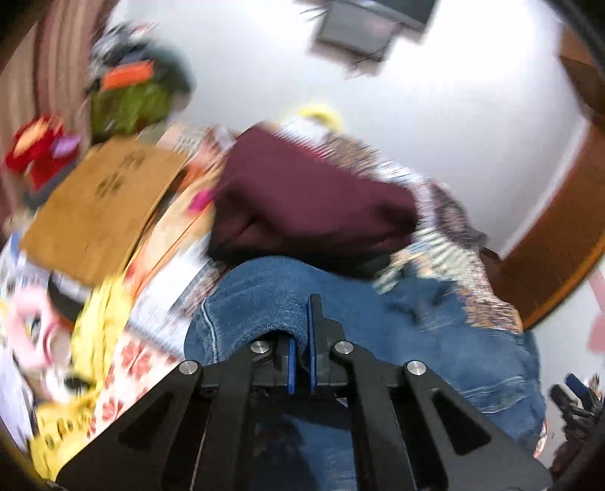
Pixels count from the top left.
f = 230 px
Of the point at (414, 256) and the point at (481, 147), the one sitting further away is the point at (481, 147).
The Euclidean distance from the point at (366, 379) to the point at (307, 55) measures 1431 mm.
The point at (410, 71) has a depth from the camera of 950 mm.
